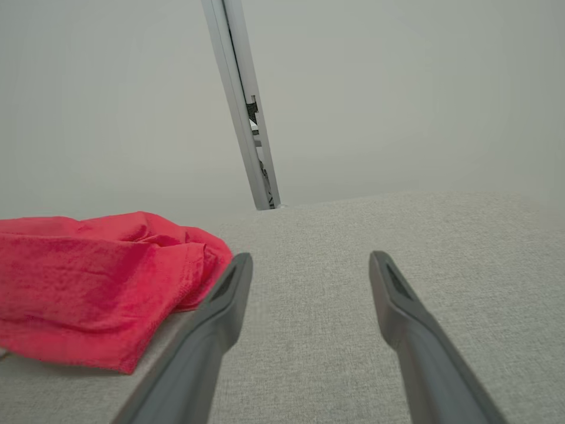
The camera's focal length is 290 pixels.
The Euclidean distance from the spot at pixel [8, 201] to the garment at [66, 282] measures seven hundred fifty-six millimetres.
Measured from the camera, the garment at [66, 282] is two hundred seventeen millimetres away.
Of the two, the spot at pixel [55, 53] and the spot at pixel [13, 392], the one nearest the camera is the spot at pixel [13, 392].
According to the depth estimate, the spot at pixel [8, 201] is seven hundred fifty-six millimetres from the camera.
